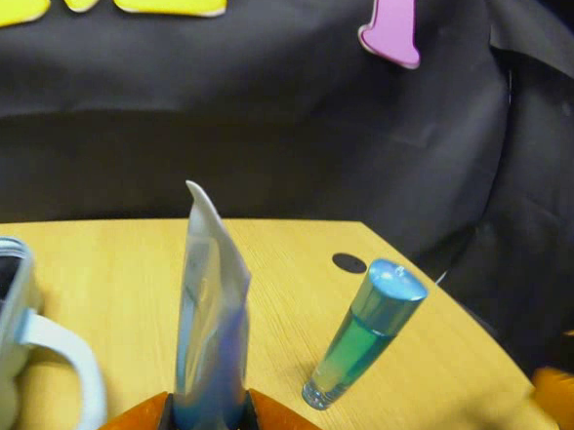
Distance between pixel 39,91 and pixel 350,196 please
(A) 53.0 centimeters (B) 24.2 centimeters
(A) 53.0 centimeters
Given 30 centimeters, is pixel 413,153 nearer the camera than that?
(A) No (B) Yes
(A) No
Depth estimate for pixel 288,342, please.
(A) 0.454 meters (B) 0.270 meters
(B) 0.270 meters
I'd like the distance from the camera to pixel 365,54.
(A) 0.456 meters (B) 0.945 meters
(A) 0.456 meters
